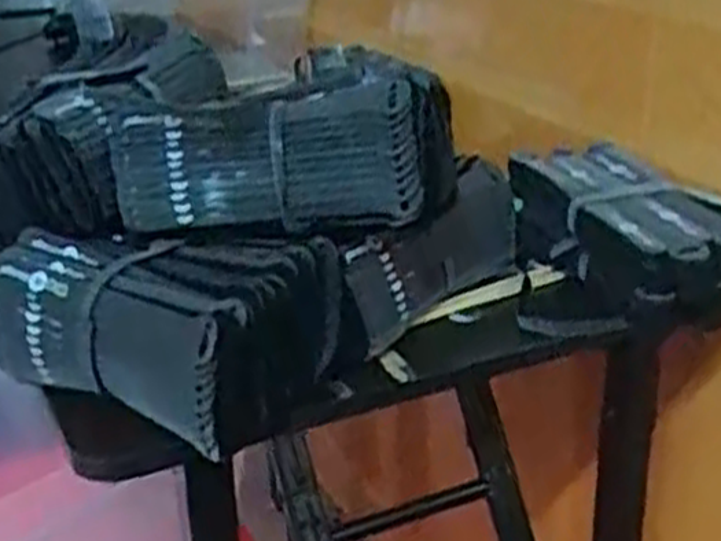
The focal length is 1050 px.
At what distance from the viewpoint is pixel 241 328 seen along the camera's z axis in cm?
58.7

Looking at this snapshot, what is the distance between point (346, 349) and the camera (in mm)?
665

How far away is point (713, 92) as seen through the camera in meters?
0.803

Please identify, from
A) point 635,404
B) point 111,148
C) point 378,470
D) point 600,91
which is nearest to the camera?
point 111,148

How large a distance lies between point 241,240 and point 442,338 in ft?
0.556

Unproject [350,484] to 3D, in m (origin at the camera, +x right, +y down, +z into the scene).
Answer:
(-0.015, 0.325, 1.606)

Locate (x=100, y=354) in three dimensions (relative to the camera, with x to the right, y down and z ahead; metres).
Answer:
(-0.155, 0.050, 0.632)

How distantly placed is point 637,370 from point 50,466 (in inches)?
22.71

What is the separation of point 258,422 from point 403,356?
0.146 metres

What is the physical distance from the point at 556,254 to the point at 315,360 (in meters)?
0.239

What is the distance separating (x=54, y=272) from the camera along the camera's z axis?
2.157 ft

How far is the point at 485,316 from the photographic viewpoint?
30.04 inches

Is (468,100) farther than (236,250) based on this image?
Yes

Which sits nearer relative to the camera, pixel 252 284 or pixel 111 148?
pixel 252 284

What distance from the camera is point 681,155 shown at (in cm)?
85.5

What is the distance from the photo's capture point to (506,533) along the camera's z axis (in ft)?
2.704

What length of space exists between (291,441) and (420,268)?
0.149 metres

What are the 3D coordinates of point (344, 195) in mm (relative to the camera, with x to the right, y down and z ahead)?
(-10, -47, 667)

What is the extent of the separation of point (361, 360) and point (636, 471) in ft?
0.899

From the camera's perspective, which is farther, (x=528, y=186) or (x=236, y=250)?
(x=528, y=186)

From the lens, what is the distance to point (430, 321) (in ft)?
2.440

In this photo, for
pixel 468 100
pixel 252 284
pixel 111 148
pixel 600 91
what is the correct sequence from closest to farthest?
pixel 252 284 < pixel 111 148 < pixel 600 91 < pixel 468 100

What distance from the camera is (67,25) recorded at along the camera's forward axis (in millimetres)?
1621
